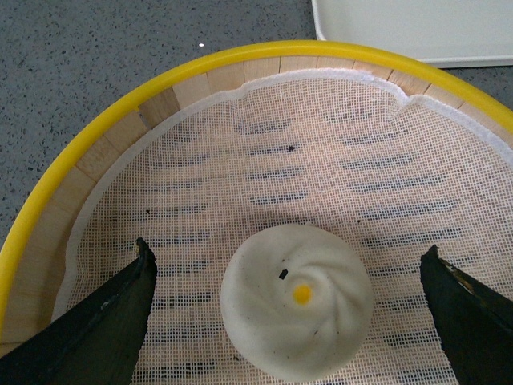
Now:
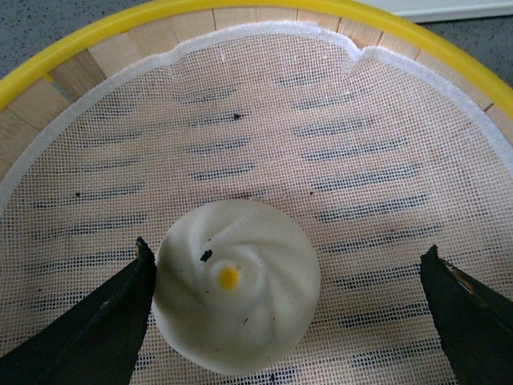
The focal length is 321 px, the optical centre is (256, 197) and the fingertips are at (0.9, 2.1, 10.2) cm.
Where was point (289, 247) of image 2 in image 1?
[349, 269]
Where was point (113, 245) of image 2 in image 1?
[179, 258]
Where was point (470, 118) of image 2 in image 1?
[507, 162]
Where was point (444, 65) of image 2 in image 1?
[485, 115]
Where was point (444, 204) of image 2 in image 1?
[480, 238]
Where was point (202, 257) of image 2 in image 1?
[280, 275]
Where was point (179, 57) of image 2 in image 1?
[244, 94]
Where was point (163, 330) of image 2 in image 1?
[237, 339]
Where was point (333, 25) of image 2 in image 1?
[385, 74]
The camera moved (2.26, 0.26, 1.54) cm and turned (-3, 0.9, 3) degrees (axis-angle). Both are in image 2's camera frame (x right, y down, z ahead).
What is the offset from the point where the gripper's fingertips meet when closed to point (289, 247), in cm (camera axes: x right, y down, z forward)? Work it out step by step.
Match in image 1: (349, 269)
Lens distortion: small
Without the rotation = (349, 269) rotated by (3, -0.9, -3) degrees = (346, 247)
Shift in x = 346 - 289 = 57 px
Pixels from centre = 346 - 256 = 90 px
Depth = (focal length * move right - pixels from centre * move ahead) / shift = (321 * 2.26 - 90 * 1.54) / 57 = (725.46 - 138.6) / 57 = 586.86 / 57 = 10.3 cm
Right of the camera = (x - centre x) * depth / focal length = (289 - 256) * 10.3 / 321 = 1.1 cm
Down from the camera = (y - centre y) * depth / focal length = (247 - 197) * 10.3 / 321 = 1.6 cm
Offset = (right, down, depth) - fingertips = (1.1, 1.6, 10.3) - (0.9, 2.1, 10.2) = (0.2, -0.5, 0.1) cm
If I closed now, would that point be between the fingertips? yes
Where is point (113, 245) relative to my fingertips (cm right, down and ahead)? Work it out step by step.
Match in image 1: (179, 258)
Lens distortion: small
Without the rotation = (179, 258) rotated by (3, -0.9, -3) degrees = (177, 245)
Shift in x = 177 - 113 = 64 px
Pixels from centre = 177 - 256 = -79 px
Depth = (focal length * move right - pixels from centre * move ahead) / shift = (321 * 2.26 - (-79) * 1.54) / 64 = (725.46 - (-121.66)) / 64 = 847.12 / 64 = 13.2 cm
Right of the camera = (x - centre x) * depth / focal length = (113 - 256) * 13.2 / 321 = -5.9 cm
Down from the camera = (y - centre y) * depth / focal length = (245 - 197) * 13.2 / 321 = 2.0 cm
Offset = (right, down, depth) - fingertips = (-5.9, 2.0, 13.2) - (0.9, 2.1, 10.2) = (-6.8, -0.1, 3.0) cm
If I closed now, would that point be between the fingertips? no
